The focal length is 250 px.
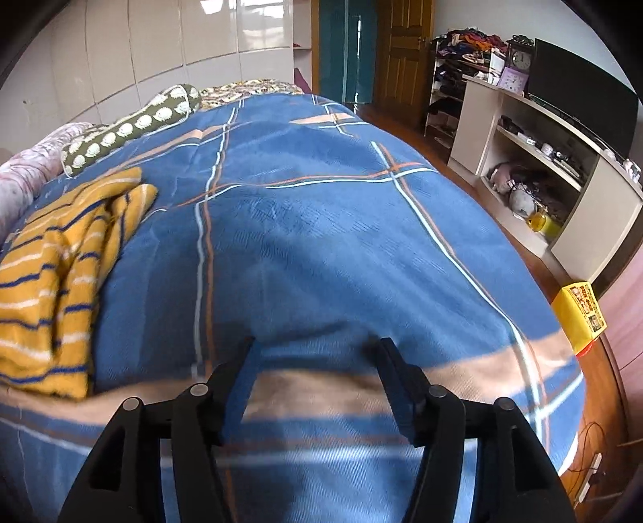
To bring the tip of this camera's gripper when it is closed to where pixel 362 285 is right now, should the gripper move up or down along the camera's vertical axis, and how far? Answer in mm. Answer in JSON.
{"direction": "up", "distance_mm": 31}

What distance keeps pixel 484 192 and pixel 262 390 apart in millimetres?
1529

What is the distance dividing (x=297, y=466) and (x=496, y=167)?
1.69 meters

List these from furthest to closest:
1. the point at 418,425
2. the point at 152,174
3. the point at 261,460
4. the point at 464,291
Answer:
the point at 152,174
the point at 464,291
the point at 261,460
the point at 418,425

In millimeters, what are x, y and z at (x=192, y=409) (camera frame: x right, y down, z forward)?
(-41, 43, 65)

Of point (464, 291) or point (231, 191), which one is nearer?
point (464, 291)

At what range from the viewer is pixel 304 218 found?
17.1 centimetres

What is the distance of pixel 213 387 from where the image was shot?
0.08 meters

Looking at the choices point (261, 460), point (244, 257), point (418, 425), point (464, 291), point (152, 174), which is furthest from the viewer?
point (152, 174)

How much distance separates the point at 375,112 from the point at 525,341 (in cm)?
302.3

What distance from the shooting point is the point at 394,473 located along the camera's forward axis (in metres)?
0.08

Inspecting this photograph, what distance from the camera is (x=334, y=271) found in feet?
0.49

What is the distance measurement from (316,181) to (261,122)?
189 mm

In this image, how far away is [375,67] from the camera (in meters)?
2.17

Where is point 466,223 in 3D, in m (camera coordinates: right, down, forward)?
(0.135, -0.048, 0.190)

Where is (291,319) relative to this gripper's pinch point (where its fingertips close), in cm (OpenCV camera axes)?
(-1.5, -1.3, 0.4)

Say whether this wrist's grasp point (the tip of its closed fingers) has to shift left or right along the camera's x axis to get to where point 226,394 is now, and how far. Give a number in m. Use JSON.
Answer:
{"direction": "left", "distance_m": 0.032}

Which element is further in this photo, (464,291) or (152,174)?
(152,174)

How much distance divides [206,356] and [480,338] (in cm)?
14.9

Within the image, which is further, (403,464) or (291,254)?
(291,254)

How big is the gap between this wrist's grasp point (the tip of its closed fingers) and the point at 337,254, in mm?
58

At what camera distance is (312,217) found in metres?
0.17

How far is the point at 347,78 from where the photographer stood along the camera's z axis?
7.560 feet

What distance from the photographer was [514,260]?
6.64 inches

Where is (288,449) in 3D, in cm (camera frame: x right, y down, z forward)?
(-1.3, 7.7, 8.9)

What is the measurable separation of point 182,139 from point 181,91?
0.23 meters

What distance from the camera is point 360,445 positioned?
3.46 inches
